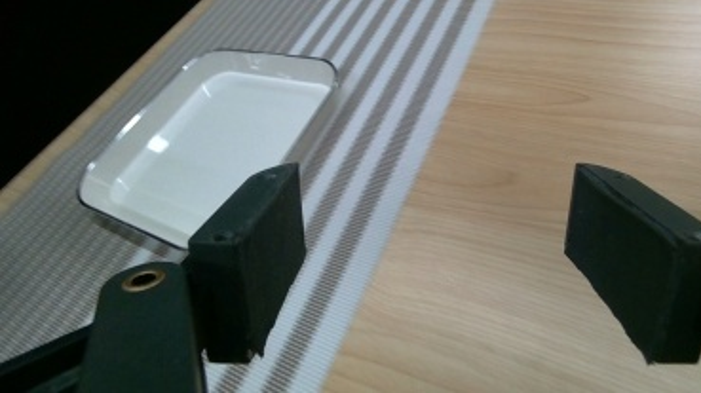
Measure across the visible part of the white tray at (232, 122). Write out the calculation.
Physical size ≈ 15.9 cm
Edge pixels: (130, 225), (298, 57)
Size in the image = √((298 - 130)² + (225 - 57)²) = 238 px
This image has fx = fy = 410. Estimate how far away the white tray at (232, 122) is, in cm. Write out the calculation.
Distance from the camera = focal length × physical size / size in the image = 410 × 15.9 / 238 = 27.4 cm
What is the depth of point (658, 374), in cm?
14.8
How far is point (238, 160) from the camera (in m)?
0.27
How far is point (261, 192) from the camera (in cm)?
8.2
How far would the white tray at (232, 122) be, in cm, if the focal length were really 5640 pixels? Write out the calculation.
Distance from the camera = focal length × physical size / size in the image = 5640 × 15.9 / 238 = 376.8 cm
